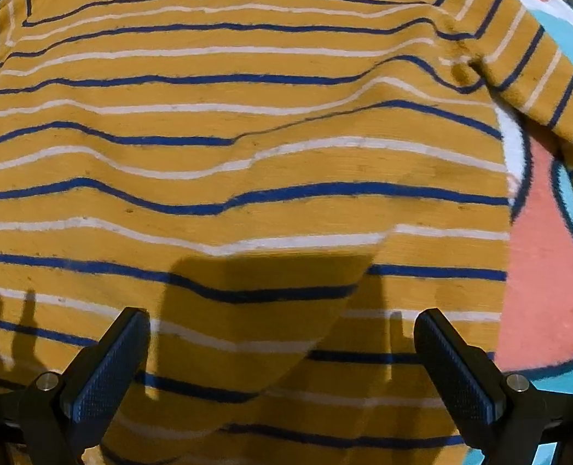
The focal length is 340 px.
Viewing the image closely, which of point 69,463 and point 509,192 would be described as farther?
point 509,192

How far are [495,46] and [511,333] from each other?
19.7cm

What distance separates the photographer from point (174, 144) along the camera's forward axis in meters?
0.165

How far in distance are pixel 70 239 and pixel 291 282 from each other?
0.352ft

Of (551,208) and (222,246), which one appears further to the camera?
(551,208)

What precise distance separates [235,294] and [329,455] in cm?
8.8

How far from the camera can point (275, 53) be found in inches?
6.96

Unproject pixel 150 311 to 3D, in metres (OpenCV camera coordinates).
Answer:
(-0.051, 0.030, 0.117)

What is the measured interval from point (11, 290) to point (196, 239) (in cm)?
12.2

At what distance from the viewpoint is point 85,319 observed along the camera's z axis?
0.447 ft

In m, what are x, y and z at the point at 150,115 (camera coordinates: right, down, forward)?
(-0.076, -0.065, 0.169)

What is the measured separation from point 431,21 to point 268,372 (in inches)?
8.51

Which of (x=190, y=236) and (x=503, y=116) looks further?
(x=503, y=116)

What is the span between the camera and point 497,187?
160 mm

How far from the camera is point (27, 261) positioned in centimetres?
14.6

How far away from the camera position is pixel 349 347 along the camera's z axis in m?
0.144

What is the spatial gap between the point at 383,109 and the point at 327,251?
0.229 ft

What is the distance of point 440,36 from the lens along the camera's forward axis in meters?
0.170

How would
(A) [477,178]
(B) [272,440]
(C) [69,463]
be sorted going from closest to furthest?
1. (C) [69,463]
2. (B) [272,440]
3. (A) [477,178]

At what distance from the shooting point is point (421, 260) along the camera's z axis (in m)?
0.153

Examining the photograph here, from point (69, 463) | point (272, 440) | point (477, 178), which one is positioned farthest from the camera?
point (477, 178)

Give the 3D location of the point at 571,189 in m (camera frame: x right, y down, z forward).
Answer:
(0.199, -0.026, 0.171)

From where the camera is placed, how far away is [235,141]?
0.163m
